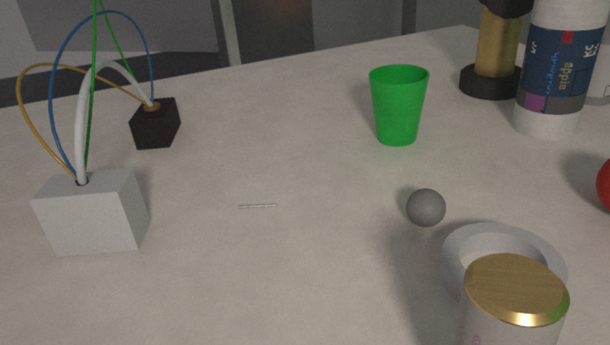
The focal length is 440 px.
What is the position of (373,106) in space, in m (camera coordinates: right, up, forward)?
(0.100, 0.096, 0.637)

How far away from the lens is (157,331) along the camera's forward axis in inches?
15.54

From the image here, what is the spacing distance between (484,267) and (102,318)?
0.35 meters

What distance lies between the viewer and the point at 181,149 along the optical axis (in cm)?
69.5

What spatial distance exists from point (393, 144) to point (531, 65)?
8.39 inches

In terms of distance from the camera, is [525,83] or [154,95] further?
[154,95]

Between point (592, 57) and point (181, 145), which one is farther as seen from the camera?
point (181, 145)

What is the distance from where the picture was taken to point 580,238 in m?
0.45

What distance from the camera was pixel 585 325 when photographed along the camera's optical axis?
0.37m

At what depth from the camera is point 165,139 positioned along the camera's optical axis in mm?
693

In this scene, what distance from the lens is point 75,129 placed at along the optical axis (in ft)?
1.38

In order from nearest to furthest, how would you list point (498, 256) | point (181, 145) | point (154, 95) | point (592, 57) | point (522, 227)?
1. point (498, 256)
2. point (522, 227)
3. point (592, 57)
4. point (181, 145)
5. point (154, 95)

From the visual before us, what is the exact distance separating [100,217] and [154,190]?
0.14 m

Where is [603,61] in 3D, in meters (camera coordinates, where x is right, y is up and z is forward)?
(0.459, 0.171, 0.675)

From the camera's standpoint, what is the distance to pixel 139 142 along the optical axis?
0.69m

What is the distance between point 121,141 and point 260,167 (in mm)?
270

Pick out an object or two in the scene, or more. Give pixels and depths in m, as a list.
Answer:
- cup (398, 102): 0.600 m
- ball (426, 208): 0.462 m

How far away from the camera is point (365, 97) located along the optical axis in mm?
815
